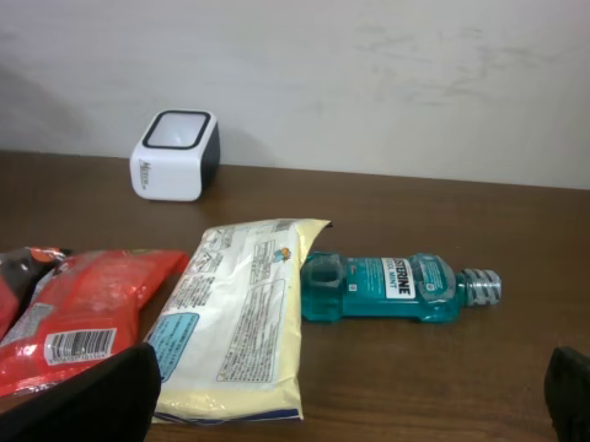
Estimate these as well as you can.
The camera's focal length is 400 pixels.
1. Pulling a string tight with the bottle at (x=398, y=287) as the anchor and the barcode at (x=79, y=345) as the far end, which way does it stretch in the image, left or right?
left
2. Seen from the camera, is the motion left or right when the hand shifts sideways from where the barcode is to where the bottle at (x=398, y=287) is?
right
